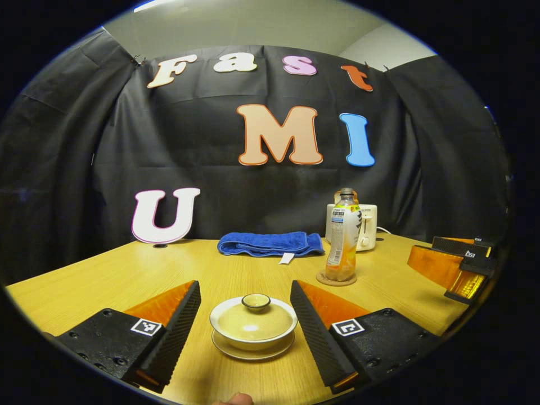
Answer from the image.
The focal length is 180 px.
- Ranking pixel x=131, y=144 and the wooden table @ x=123, y=275 by distance from the camera, which comes out farther?
- Pixel x=131, y=144.
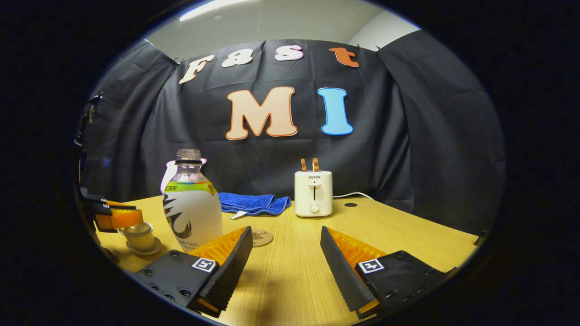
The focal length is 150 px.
- Ranking pixel x=229, y=246 and pixel x=175, y=158 by distance from the camera, which comes out farther?
- Pixel x=175, y=158.
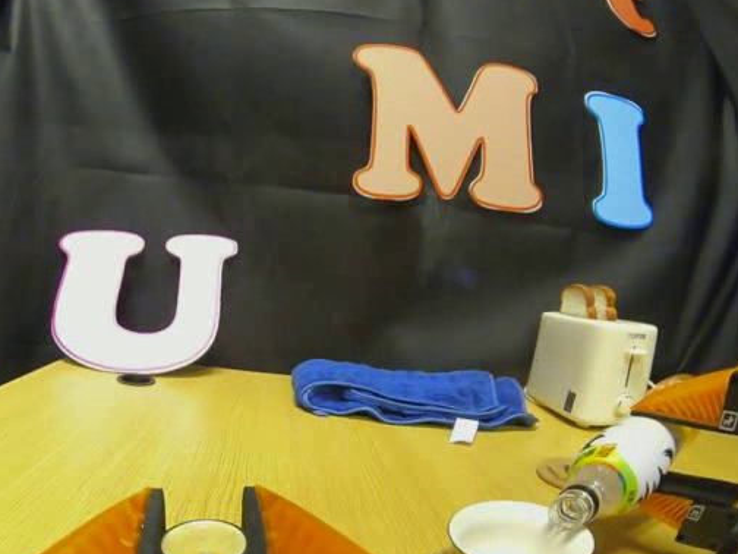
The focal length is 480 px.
- Ranking pixel x=208, y=504 and the coaster @ x=557, y=474 by distance from the camera, which comes out farther?
- The coaster @ x=557, y=474.
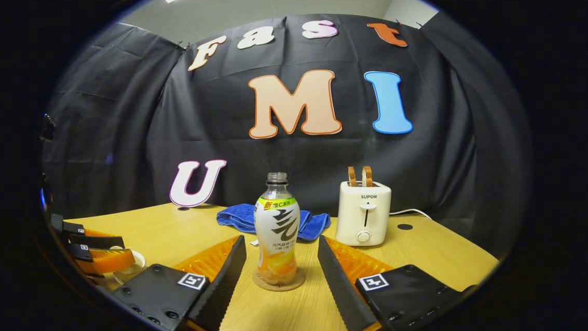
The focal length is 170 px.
- Ranking the bottle @ x=277, y=229 and pixel x=317, y=126 by distance from the camera, which comes out farther?
- Pixel x=317, y=126.
